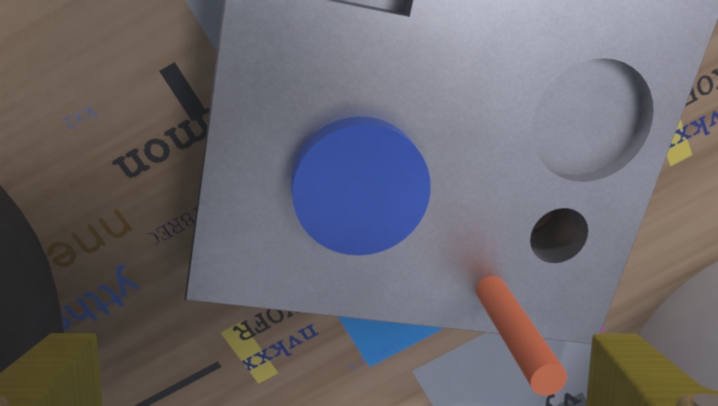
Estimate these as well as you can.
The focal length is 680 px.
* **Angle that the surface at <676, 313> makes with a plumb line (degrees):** 10°
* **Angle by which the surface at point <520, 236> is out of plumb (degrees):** 90°
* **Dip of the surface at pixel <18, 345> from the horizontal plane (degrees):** 79°
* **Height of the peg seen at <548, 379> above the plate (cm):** 4.3 cm
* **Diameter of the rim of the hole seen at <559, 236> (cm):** 1.7 cm
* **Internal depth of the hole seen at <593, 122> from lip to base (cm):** 0.6 cm
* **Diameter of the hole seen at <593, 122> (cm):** 3.4 cm
